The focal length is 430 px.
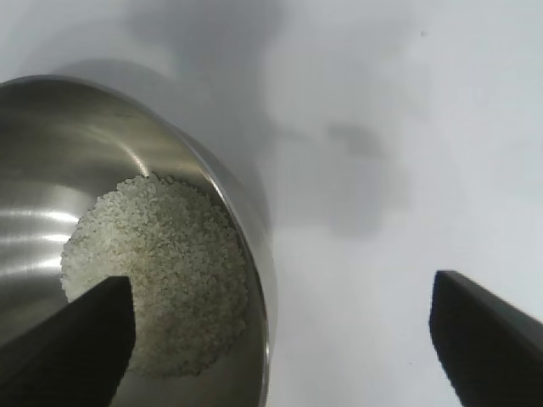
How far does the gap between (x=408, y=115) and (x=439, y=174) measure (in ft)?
0.109

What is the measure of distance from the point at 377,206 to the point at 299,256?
0.164ft

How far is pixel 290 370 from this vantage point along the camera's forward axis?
243mm

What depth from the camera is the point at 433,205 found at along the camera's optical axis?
21.8 centimetres

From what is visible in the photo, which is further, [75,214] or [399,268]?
[75,214]

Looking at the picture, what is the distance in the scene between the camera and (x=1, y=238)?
0.823 feet

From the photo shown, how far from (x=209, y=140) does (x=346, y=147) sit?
7.9cm

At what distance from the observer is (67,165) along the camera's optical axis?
0.255 meters

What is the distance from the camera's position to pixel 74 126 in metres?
0.235

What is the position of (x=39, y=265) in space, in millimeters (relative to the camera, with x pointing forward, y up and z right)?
(267, -44, -143)

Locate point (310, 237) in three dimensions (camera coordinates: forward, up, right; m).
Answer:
(0.237, -0.024, 0.020)

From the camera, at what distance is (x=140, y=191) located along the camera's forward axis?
0.266 m

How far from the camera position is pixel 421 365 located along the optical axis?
0.728ft

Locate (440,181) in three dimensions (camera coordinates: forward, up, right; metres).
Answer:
(0.217, 0.006, 0.082)

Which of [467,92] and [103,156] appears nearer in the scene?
[467,92]

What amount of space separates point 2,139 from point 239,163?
12.1 cm

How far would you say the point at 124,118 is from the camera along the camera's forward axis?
227mm

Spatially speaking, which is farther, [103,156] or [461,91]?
[103,156]

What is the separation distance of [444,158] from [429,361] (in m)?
0.102

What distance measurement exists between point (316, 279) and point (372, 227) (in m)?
0.042

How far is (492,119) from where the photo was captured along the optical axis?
210mm
